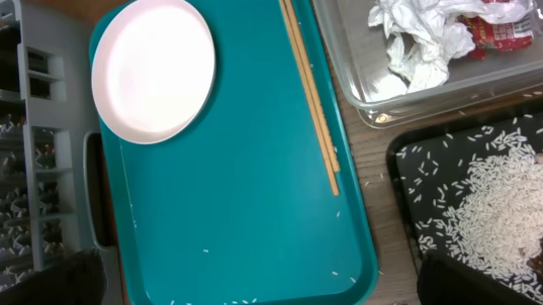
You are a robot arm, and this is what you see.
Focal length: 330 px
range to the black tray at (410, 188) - 32 centimeters
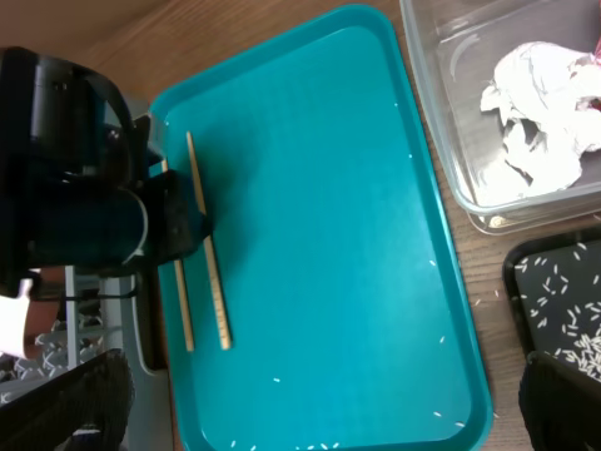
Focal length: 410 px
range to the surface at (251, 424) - 40 centimeters
